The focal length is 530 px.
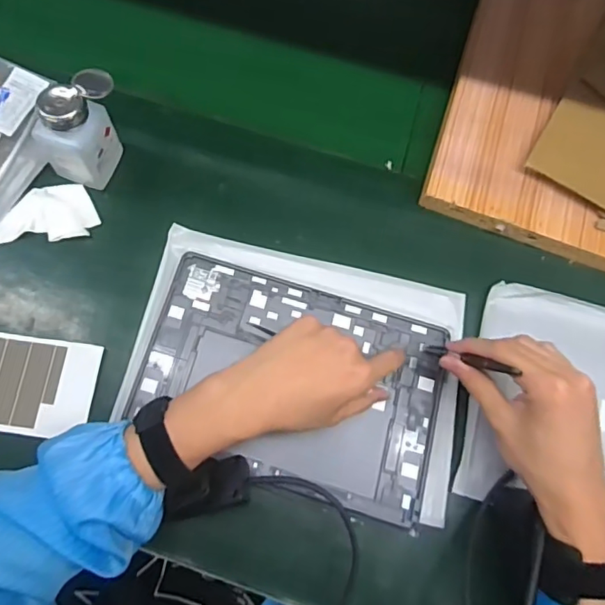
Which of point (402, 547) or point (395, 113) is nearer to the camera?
point (402, 547)

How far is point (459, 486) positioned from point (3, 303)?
0.43 metres

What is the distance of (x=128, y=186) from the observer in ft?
1.65

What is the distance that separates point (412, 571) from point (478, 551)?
0.182ft

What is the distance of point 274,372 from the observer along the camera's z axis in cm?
39.7

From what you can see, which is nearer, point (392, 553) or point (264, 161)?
point (392, 553)

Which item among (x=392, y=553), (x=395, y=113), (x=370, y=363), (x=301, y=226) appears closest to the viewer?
(x=370, y=363)

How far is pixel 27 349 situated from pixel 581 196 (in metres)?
0.54

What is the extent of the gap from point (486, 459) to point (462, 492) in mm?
33

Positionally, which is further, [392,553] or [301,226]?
[301,226]

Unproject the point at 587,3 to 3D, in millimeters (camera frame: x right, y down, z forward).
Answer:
(333, -355, 610)

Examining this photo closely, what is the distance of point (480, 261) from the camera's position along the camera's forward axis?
0.53 meters

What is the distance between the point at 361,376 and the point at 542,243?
24.3cm

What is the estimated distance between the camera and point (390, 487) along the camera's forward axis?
47.0 cm

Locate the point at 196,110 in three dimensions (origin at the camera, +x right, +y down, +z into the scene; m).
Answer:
(-0.116, -0.210, 0.542)

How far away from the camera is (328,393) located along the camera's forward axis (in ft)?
1.33

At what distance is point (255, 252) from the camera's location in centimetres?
50.6

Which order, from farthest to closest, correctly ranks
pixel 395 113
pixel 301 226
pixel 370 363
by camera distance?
pixel 395 113 → pixel 301 226 → pixel 370 363

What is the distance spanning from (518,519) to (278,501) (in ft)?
0.62

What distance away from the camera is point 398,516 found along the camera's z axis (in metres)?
0.47

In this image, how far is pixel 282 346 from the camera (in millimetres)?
411

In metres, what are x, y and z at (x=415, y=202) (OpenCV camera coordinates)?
(0.112, -0.106, 0.540)

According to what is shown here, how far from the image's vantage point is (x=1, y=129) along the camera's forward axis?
475 millimetres
